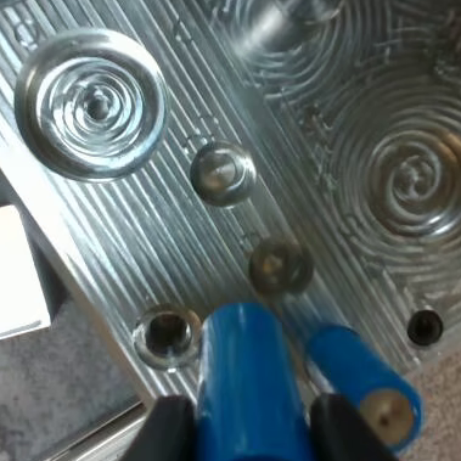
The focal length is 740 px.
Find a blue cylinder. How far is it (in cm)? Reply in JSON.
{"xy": [251, 428], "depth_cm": 9.3}
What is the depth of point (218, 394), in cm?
10.7
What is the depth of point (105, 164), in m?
0.20
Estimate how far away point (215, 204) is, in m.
0.20
